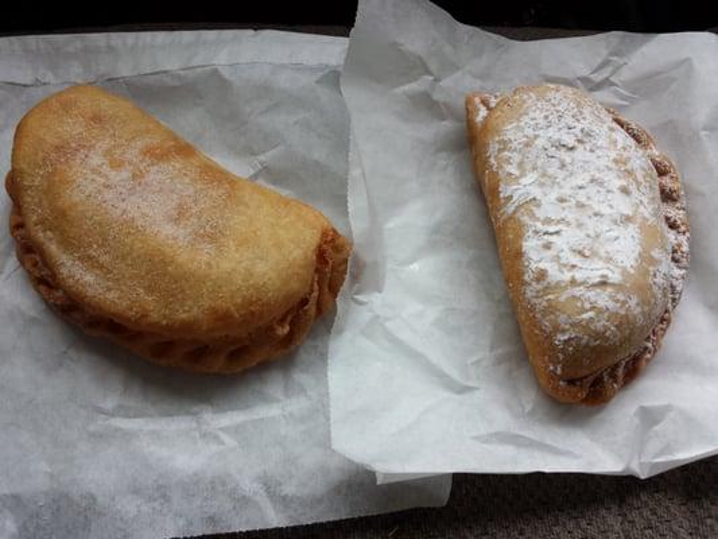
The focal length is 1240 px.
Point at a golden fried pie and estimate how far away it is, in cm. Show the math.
Pixel: (163, 237)
Edge pixels: (12, 151), (311, 321)
Apparent size = sqrt((311 - 12)^2 + (321 - 151)^2) = 344 px
Real size: about 14.1 cm
Depth = focal length * real size / apparent size = 1240 * 14.1 / 344 = 50.8 cm
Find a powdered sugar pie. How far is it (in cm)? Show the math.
Pixel: (579, 233)
Edge pixels: (542, 88), (620, 387)
Apparent size = sqrt((620 - 542)^2 + (387 - 88)^2) = 309 px
Real size: about 12.6 cm
Depth = focal length * real size / apparent size = 1240 * 12.6 / 309 = 50.6 cm
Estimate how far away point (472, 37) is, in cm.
55.3
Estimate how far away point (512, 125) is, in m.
0.525
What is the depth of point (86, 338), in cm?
52.9
